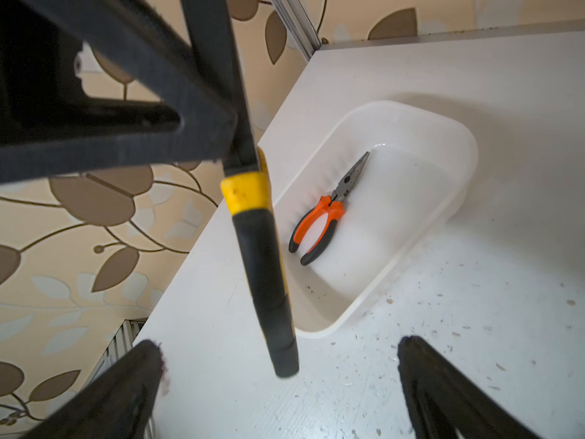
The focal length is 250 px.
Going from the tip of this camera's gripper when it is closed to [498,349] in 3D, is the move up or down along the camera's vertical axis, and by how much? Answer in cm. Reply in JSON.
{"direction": "down", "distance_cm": 4.8}

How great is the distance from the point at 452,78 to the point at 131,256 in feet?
2.033

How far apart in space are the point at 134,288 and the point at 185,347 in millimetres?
220

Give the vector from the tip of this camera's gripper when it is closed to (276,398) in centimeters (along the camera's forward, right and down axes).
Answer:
(19.8, -1.4, 14.9)

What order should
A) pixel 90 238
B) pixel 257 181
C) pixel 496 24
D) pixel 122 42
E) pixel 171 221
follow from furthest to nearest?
pixel 171 221 > pixel 90 238 > pixel 496 24 > pixel 257 181 > pixel 122 42

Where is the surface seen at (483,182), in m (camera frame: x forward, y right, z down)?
(0.257, 0.188, -0.035)

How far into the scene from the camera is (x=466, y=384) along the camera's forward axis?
7.4 centimetres

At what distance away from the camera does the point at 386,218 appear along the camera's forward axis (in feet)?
0.965

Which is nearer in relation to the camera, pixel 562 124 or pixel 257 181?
pixel 257 181

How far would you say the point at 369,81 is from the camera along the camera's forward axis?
391 millimetres

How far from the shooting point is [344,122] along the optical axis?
1.043ft

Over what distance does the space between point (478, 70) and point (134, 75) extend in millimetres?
377

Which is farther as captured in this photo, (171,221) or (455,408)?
(171,221)

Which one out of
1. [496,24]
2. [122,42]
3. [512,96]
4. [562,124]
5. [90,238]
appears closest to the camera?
[122,42]

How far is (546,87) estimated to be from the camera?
25.8 centimetres

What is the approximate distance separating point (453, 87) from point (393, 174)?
122 mm

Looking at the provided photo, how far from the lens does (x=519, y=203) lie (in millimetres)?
236

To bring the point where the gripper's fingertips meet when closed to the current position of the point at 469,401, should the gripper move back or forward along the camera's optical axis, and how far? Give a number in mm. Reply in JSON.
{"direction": "back", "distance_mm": 28}

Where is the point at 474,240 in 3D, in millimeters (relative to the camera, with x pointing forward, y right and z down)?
(244, 169, 18)

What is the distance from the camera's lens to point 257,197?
8.2cm

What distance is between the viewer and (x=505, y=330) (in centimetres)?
21.2

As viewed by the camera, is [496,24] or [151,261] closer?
[496,24]

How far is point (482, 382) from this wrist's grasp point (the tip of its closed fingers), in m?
0.205

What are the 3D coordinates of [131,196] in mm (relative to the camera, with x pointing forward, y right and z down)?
(457, -316, -43)

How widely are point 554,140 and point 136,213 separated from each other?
605mm

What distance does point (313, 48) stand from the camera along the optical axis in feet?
1.775

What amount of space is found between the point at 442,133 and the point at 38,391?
854mm
